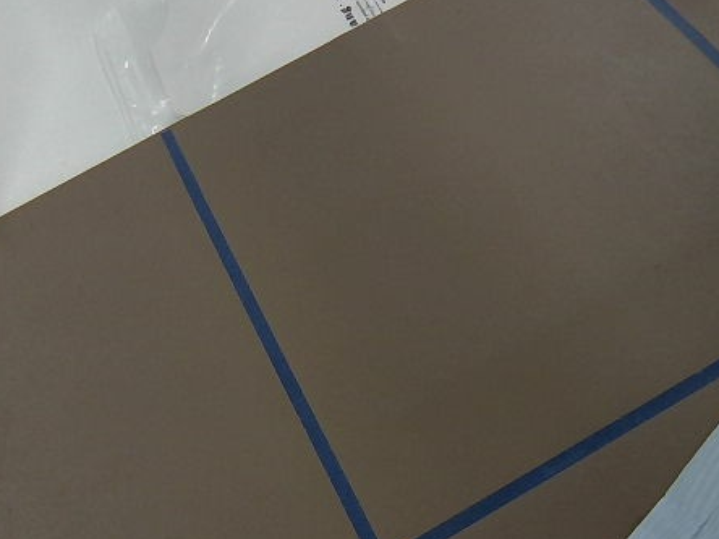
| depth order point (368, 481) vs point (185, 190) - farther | Point (185, 190) |
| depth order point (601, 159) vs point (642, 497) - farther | Point (601, 159) |
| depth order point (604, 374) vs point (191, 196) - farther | Point (191, 196) |
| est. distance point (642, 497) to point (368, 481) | 17.0 cm |
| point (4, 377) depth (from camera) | 56.8 cm |
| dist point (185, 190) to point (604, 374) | 35.3 cm |
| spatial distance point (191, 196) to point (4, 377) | 19.5 cm |
